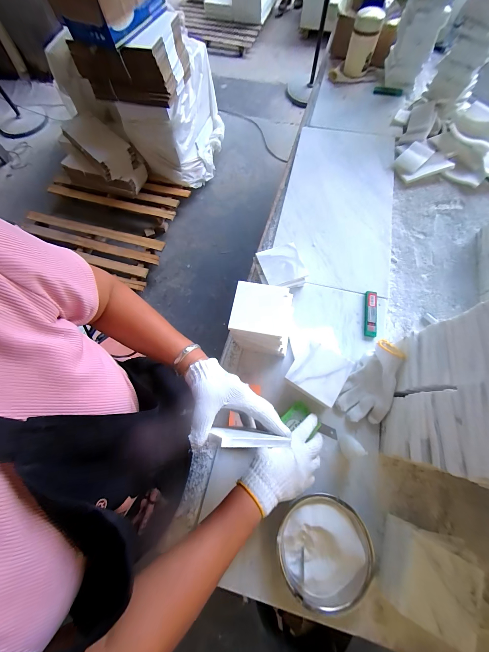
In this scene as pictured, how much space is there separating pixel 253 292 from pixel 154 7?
1.555 m

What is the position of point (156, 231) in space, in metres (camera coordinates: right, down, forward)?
(-0.637, -0.689, 1.748)

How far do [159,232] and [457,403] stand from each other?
6.028ft

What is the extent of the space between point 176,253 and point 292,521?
1647 mm

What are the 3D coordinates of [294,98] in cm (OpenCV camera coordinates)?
(44.7, -201.6, 212.9)

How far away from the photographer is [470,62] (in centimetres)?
67.3

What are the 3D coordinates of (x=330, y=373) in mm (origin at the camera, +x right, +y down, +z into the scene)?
(166, 91, 463)

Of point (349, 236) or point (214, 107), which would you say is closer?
point (349, 236)

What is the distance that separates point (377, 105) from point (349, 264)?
2.201 feet

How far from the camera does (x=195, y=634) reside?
3.347ft

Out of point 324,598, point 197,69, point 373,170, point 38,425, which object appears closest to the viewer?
point 38,425

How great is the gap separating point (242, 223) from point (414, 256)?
1.349 m

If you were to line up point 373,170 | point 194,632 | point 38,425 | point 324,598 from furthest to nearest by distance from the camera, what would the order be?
1. point 194,632
2. point 373,170
3. point 324,598
4. point 38,425

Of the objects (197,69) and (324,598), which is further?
(197,69)

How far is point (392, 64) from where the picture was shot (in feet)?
2.625

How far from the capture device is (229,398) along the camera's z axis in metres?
0.332

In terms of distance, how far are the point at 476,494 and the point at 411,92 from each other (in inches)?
47.49

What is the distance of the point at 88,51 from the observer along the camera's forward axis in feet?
3.757

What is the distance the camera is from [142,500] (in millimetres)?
318

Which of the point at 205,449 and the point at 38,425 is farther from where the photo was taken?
the point at 205,449

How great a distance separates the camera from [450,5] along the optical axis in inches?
25.68

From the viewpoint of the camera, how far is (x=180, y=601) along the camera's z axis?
0.259m

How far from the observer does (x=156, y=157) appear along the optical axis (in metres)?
1.662
